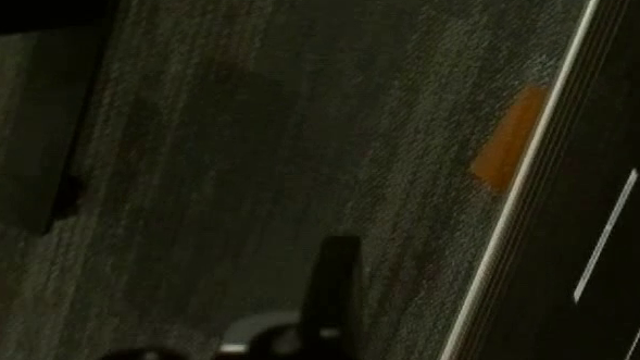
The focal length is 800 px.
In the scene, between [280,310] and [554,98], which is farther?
[280,310]

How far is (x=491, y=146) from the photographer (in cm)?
98.1

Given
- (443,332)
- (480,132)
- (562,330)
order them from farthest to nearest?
(443,332), (480,132), (562,330)

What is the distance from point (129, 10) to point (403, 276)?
47.6 cm

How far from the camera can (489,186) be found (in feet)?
3.25

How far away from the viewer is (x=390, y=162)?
1008 mm

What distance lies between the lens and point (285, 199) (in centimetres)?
103.9

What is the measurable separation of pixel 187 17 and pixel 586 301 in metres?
0.67

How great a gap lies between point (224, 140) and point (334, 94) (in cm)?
15.2

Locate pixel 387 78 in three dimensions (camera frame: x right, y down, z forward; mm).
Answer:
(84, -125, 981)

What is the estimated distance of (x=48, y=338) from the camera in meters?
1.13

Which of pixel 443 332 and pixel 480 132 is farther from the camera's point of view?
pixel 443 332

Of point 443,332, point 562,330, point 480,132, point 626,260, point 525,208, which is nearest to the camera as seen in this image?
point 626,260

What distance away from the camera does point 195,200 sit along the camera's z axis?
1.05m

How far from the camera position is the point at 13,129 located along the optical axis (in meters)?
0.99

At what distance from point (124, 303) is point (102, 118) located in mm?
251

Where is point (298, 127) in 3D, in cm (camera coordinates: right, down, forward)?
(-2.5, -6.6, 101.2)

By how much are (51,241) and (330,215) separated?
36.4 centimetres

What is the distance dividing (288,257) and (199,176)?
154 millimetres

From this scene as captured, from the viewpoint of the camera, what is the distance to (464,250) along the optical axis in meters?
1.02

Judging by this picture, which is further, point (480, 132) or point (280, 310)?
point (280, 310)

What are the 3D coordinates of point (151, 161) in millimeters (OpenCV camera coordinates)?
(-209, -24, 1047)

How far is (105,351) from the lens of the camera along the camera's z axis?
1.13 metres
